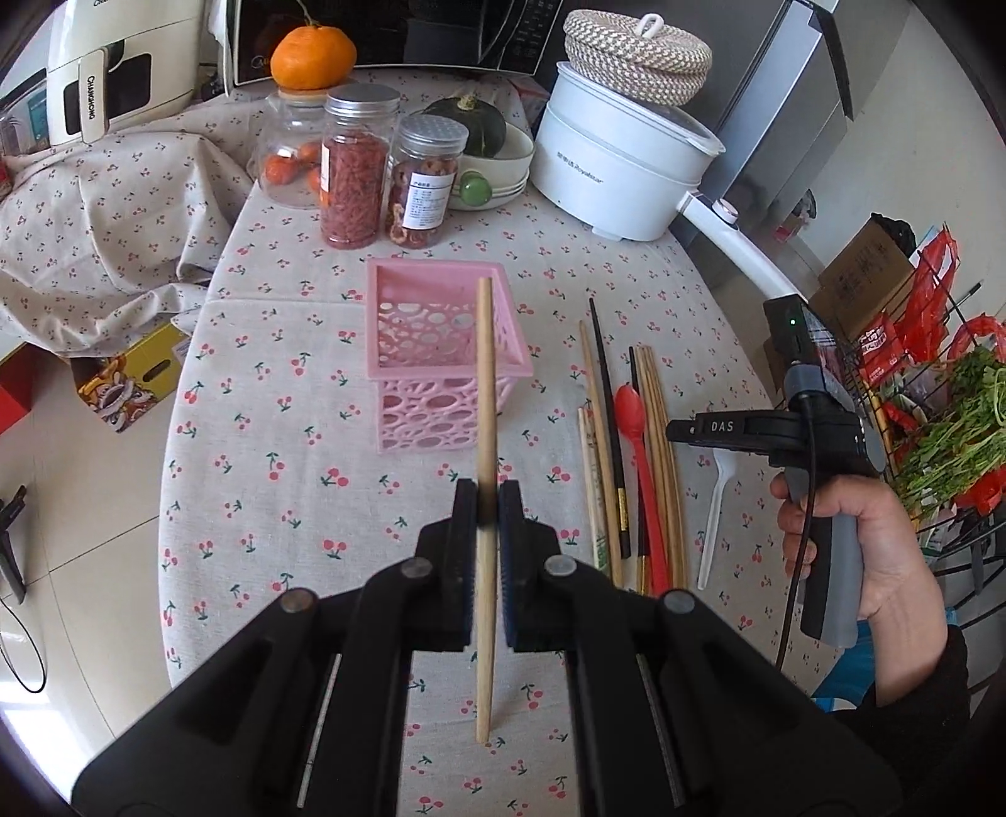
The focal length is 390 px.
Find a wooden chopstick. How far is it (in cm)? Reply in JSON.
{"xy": [483, 296], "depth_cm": 15.2}
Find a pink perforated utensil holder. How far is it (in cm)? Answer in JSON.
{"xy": [420, 305], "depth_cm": 22.1}
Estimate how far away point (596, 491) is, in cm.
26.4
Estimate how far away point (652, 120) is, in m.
0.295
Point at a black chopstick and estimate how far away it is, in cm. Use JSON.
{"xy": [598, 339], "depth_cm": 34.6}
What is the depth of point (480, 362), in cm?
14.1
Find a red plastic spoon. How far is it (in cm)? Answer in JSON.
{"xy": [630, 415], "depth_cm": 29.9}
